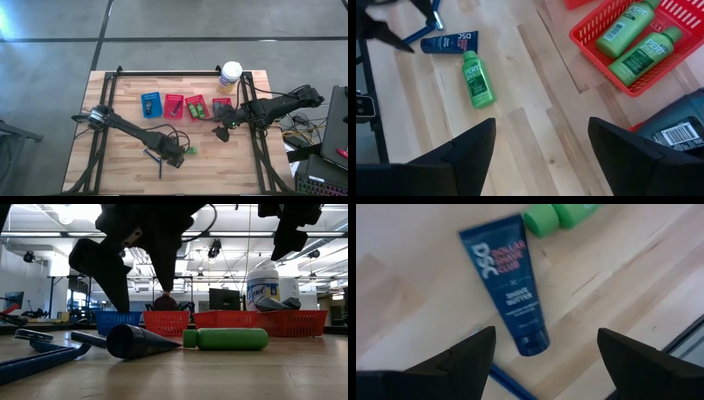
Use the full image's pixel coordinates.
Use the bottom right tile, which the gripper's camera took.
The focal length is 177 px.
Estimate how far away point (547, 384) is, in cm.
18.7
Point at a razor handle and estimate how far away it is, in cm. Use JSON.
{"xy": [508, 381], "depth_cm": 16.6}
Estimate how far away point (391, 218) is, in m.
0.105
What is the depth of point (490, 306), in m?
0.140
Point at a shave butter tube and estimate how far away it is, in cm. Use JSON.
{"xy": [508, 283], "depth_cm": 12.3}
